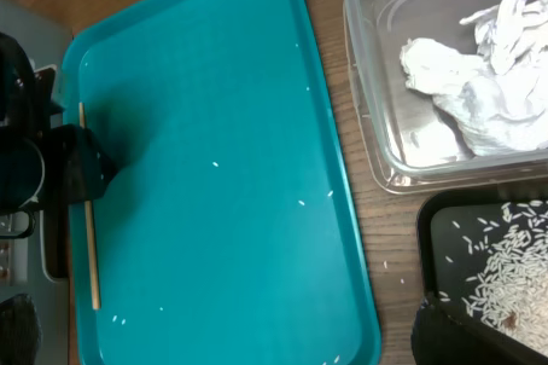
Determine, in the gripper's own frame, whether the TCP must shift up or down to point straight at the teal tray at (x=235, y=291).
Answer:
down
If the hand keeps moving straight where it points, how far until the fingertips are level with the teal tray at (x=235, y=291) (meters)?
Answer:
approx. 0.210m
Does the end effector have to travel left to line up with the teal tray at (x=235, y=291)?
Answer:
no
